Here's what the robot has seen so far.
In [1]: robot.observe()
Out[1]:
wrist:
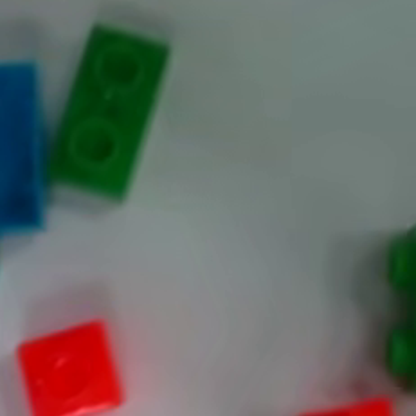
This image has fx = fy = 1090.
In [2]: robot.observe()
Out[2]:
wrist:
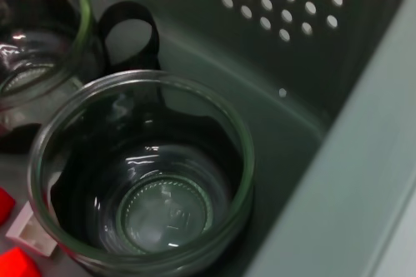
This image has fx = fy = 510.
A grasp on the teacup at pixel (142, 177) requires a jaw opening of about 0.075 meters.
